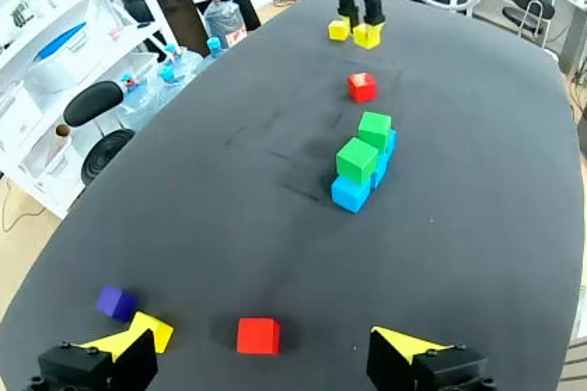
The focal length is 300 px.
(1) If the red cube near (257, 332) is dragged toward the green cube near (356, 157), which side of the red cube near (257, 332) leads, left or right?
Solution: right
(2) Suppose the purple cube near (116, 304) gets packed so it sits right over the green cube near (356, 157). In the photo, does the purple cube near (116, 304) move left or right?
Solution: right
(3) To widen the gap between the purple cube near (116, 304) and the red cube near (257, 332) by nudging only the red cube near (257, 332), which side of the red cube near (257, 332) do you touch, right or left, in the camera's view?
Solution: left
